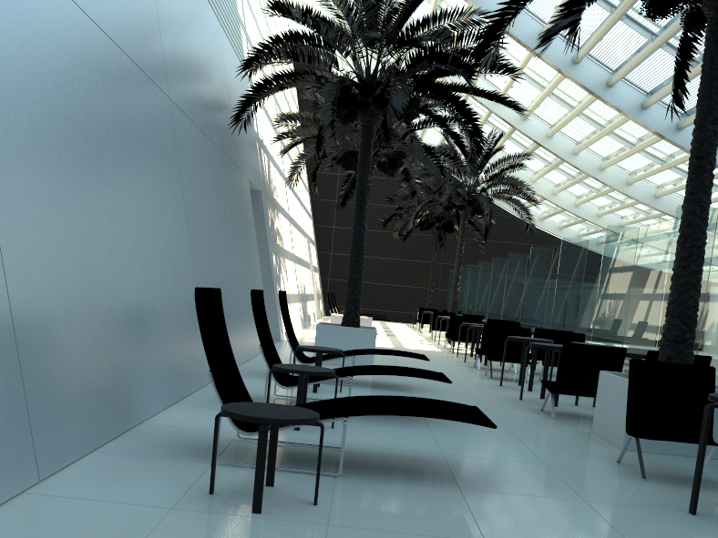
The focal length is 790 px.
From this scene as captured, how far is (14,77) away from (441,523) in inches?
143

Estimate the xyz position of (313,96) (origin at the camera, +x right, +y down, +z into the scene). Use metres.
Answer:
(-1.02, -3.75, 18.29)

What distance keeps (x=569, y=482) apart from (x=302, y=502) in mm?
2228

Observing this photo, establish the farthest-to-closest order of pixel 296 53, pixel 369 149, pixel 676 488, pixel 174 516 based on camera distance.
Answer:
pixel 369 149 → pixel 296 53 → pixel 676 488 → pixel 174 516

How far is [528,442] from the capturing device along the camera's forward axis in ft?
23.6

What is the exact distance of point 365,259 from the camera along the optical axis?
126 ft

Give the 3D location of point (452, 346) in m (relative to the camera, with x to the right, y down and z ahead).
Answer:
(2.24, 1.87, 19.14)

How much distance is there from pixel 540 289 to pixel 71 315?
1487 cm

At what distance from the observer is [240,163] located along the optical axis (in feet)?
48.2

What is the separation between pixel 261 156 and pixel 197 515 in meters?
15.1

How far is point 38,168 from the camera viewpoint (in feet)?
16.4

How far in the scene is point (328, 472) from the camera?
5.20 meters

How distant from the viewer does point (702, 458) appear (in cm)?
504

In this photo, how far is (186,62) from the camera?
1073cm

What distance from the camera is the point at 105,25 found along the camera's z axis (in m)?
7.09

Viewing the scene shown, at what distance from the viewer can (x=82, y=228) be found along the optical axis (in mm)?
5635

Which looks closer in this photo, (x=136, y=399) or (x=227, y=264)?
(x=136, y=399)

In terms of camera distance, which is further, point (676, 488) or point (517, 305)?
point (517, 305)

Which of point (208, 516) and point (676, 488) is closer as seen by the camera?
point (208, 516)

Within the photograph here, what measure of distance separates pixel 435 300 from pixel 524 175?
340 inches

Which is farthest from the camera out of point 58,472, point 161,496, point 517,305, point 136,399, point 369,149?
point 517,305

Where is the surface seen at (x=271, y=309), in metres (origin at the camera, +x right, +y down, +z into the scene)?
(-1.91, 0.88, 17.47)

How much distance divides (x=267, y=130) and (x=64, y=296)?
16285 millimetres
